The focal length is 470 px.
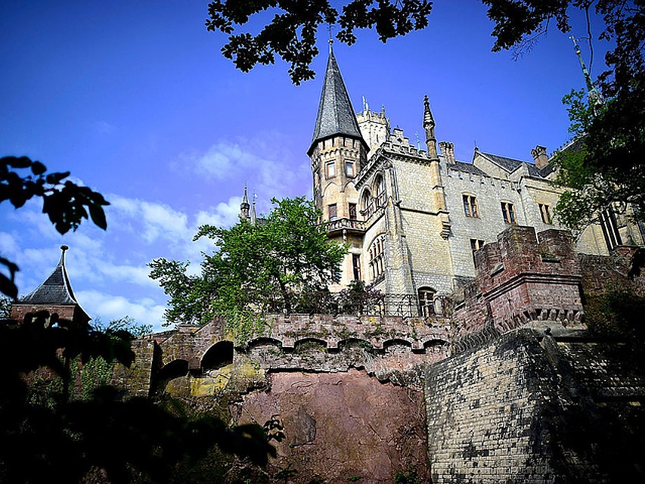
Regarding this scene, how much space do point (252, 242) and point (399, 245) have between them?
1086cm

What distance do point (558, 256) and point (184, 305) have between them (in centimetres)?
2158

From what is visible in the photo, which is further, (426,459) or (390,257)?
(390,257)

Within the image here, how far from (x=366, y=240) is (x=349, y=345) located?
20365mm

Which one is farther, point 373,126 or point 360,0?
point 373,126

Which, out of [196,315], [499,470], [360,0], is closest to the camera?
[360,0]

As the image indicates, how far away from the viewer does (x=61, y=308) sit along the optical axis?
56.3 ft

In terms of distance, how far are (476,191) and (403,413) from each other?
2491cm

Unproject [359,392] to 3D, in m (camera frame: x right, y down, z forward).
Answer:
(1.26, 5.14, 16.00)

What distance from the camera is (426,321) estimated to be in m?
17.7

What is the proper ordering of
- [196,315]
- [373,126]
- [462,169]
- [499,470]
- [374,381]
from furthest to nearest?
[373,126] → [462,169] → [196,315] → [374,381] → [499,470]

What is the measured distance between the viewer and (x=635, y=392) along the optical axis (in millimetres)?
11003

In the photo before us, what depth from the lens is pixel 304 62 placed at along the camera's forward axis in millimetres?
6511

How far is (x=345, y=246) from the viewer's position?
3007 centimetres

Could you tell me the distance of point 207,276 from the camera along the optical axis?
28343mm

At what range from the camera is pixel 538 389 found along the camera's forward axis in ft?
36.1

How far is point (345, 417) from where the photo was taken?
50.1ft

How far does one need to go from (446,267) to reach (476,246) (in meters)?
3.32

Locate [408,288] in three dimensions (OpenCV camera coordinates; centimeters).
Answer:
(565, 304, 3076)

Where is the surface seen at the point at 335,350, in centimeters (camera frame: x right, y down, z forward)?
(46, 385, 1667)

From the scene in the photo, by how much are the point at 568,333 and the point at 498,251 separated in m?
2.94

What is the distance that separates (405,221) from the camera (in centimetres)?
3320

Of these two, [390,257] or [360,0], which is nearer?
[360,0]
